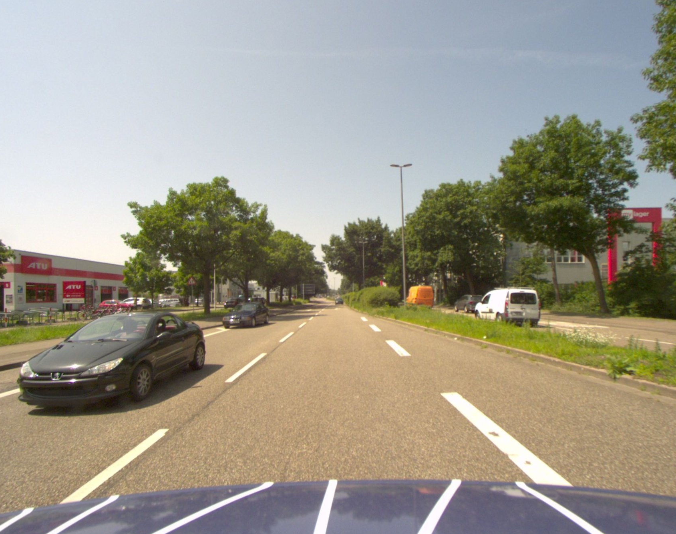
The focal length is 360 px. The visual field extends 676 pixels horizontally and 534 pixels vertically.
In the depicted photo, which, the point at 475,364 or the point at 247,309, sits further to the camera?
the point at 247,309

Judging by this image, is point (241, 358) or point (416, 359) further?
point (241, 358)

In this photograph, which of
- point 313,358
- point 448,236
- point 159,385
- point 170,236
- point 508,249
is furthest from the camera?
point 508,249

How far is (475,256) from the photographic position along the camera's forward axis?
49.3 metres

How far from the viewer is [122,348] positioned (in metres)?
5.83

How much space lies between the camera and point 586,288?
38.5 metres

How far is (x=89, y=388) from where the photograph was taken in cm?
487

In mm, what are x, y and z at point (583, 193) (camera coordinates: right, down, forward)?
(17917, -5290, 27423)

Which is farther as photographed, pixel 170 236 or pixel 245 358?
pixel 170 236

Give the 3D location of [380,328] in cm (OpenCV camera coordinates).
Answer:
(202, 297, 1716)

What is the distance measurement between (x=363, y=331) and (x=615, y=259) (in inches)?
1966

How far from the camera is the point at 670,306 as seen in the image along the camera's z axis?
80.5 feet

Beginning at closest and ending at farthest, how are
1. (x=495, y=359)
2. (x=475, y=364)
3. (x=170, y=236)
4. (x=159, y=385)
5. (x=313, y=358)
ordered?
1. (x=159, y=385)
2. (x=475, y=364)
3. (x=495, y=359)
4. (x=313, y=358)
5. (x=170, y=236)

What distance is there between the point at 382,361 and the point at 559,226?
22758mm

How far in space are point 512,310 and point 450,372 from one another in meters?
9.91

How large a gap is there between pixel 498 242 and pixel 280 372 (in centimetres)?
4325

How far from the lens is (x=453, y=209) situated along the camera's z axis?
45.7 meters

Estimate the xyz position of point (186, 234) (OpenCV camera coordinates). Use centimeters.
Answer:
(-986, -205, 2392)

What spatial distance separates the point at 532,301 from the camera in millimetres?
15790

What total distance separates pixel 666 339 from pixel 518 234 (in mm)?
13426

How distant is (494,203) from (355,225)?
3982cm

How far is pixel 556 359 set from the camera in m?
7.40

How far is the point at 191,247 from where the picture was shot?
91.6 ft
